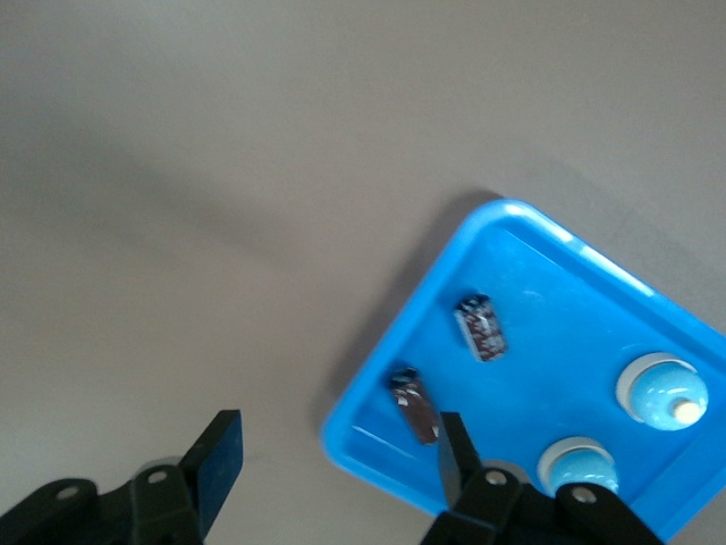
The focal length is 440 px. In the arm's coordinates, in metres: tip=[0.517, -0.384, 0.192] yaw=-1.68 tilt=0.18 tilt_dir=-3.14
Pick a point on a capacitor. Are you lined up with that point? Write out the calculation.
Capacitor: at (416, 404)
Spot straight below the gripper: (348, 290)
Gap right in the picture ≈ 0.053 m
Gap up in the picture ≈ -0.093 m
Picture right, in the arm's axes = (cos(yaw), sin(yaw)) = (cos(-1.68), sin(-1.68)) = (-0.109, -0.994)
Picture up, in the arm's axes = (-sin(yaw), cos(yaw)) = (0.994, -0.109)
Move = gap right × picture right + gap up × picture up = 0.053 × (-0.109, -0.994) + (-0.093) × (0.994, -0.109) = (-0.098, -0.043) m
New position = tip + move = (0.517, -0.384) + (-0.098, -0.043) = (0.419, -0.427) m
Length of the move = √((-0.098)² + (-0.043)²) = 0.107 m
Lined up (within 0.02 m)? 0.107 ≥ 0.02, so no
